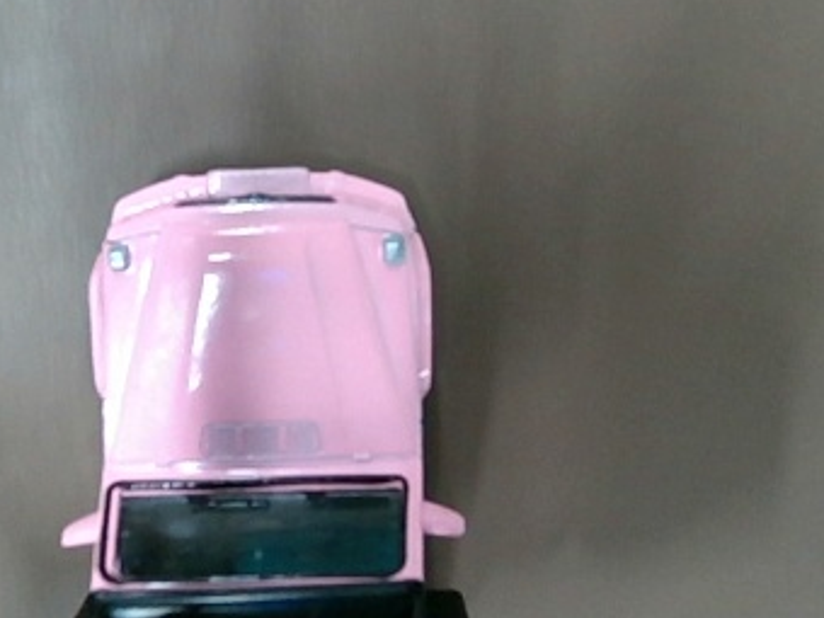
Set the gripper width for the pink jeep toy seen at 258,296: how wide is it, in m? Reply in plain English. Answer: That'd be about 0.051 m.
